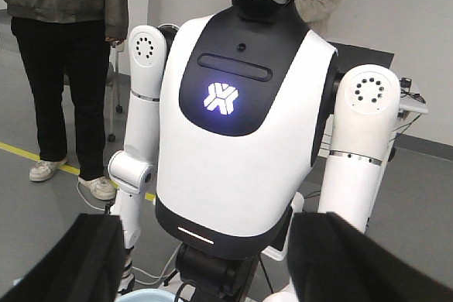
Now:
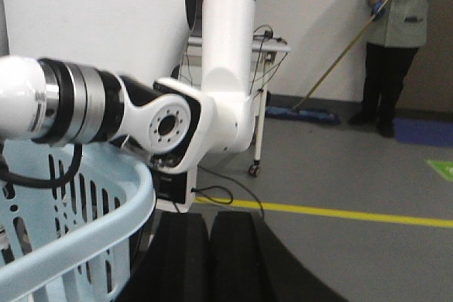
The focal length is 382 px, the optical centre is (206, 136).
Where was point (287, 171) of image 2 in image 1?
[401, 232]
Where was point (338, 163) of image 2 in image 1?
out of view
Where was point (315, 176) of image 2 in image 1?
[433, 245]
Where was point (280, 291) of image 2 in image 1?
on the gripper
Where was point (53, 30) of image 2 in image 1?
[195, 167]
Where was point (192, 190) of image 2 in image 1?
hidden
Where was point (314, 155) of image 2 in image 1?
[437, 217]
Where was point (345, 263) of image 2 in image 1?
out of view
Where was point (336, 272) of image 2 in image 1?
out of view
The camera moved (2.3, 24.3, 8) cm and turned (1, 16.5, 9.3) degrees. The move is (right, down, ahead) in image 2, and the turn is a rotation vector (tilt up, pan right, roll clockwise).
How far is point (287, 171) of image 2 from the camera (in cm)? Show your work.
Same point in image 1: (401, 232)
Lens distortion: small
With the camera's turn undone = (401, 232) rotated by (-1, -16.5, -9.3) degrees = (290, 208)
Disparity in y = 208 - 171 = 37 px
Pixels from centre = 208 - 136 = 72 px
Depth = (focal length * move down - pixels from centre * move ahead) / disparity = (382 * 24.3 - 72 * 8) / 37 = (9282.6 - 576) / 37 = 8706.6 / 37 = 235.3 cm
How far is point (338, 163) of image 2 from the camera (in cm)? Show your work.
Same point in image 1: out of view, so can't triangulate
Depth ≈ 254.8 cm
